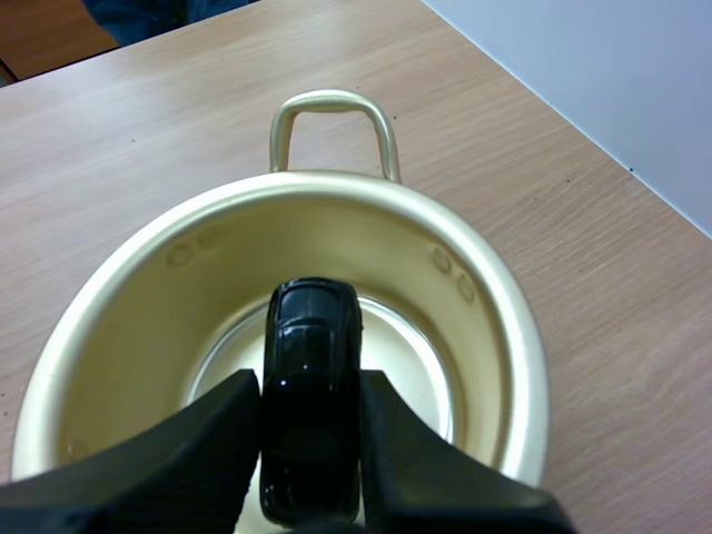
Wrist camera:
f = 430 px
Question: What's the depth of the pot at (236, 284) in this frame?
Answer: Approx. 7.5 in

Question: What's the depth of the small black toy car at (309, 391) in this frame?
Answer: Approx. 4.3 in

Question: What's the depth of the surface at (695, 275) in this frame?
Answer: Approx. 8.3 in

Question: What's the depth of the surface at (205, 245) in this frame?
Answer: Approx. 6.8 in

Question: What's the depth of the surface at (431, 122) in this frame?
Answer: Approx. 11.5 in

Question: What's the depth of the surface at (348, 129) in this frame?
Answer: Approx. 11.7 in

